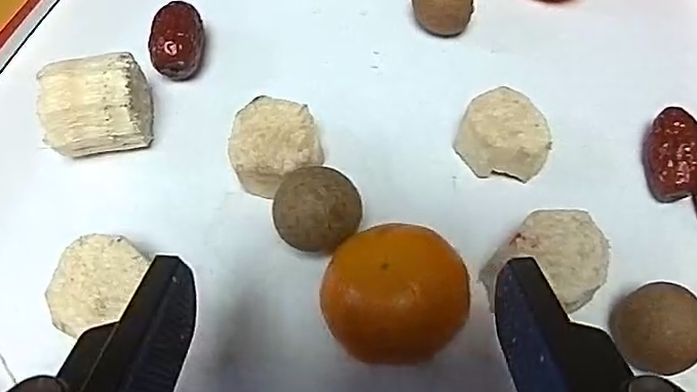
Check whether the width of the round orange fruit seen at x=394, y=297 is under 7.7 cm.
Options: No | Yes
Yes
Looking at this photo, what's the depth of the round orange fruit seen at x=394, y=297?
Options: 24.7 cm | 13.1 cm
13.1 cm
